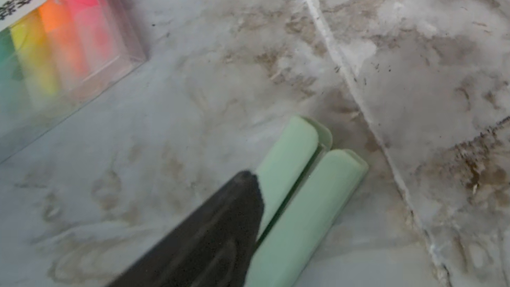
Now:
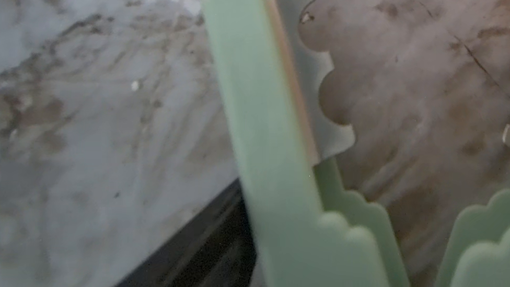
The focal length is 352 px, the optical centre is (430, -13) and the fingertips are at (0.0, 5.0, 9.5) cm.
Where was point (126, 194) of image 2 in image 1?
out of view
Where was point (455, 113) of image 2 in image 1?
out of view
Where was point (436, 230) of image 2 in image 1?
out of view
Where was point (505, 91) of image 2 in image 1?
out of view
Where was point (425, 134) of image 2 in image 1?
out of view
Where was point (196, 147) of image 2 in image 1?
out of view
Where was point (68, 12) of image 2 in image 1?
[501, 108]
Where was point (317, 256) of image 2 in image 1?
out of view
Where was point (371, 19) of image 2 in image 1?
out of view
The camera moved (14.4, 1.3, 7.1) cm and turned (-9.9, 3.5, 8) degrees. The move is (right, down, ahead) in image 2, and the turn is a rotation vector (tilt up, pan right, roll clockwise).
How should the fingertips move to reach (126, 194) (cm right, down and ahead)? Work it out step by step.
Match in image 1: out of view, so can't triangulate
Depth by eye ~ 10.0 cm
Right of the camera ~ -8.6 cm
Down from the camera ~ 5.5 cm
From the fingertips = (right, down, depth) - fingertips = (-8.6, 5.5, 10.0) - (0.0, 5.0, 9.5) = (-8.6, 0.5, 0.5) cm
Between the fingers? no
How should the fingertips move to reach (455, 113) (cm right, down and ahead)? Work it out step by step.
Match in image 1: out of view, so can't triangulate
Depth by eye ~ 10.1 cm
Right of the camera ~ 0.7 cm
Down from the camera ~ 3.4 cm
From the fingertips = (right, down, depth) - fingertips = (0.7, 3.4, 10.1) - (0.0, 5.0, 9.5) = (0.7, -1.6, 0.6) cm
Between the fingers? maybe
